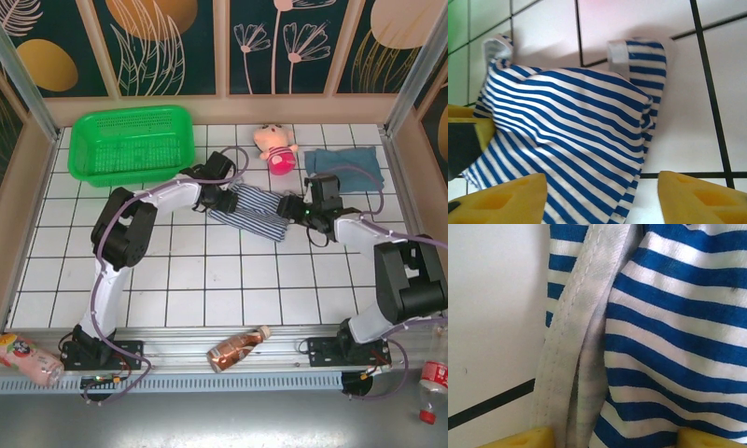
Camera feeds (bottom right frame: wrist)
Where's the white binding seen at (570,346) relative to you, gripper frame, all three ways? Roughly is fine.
Left: 1cm, then up: 3cm, then forward: 1cm

